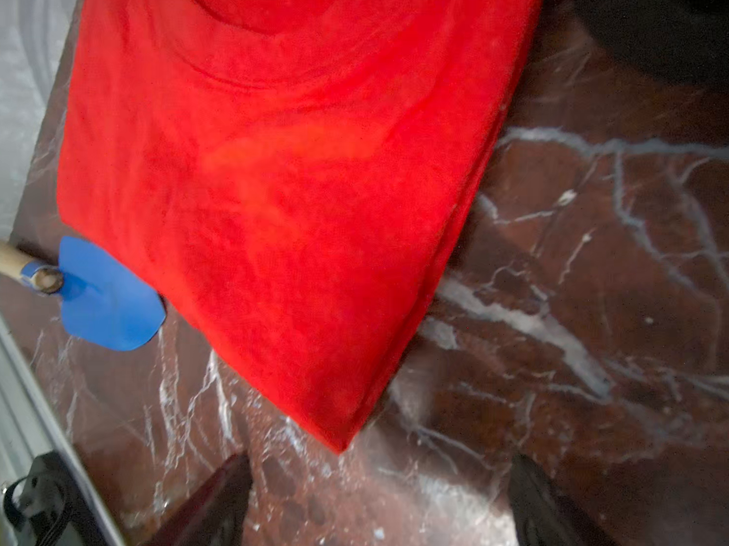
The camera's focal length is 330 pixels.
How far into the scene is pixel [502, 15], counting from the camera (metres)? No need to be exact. 0.10
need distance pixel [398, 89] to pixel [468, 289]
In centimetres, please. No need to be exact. 7
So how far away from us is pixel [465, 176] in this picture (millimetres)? 105
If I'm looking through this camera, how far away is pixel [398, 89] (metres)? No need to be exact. 0.11
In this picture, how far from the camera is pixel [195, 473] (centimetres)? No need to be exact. 17
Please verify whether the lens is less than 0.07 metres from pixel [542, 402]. No.
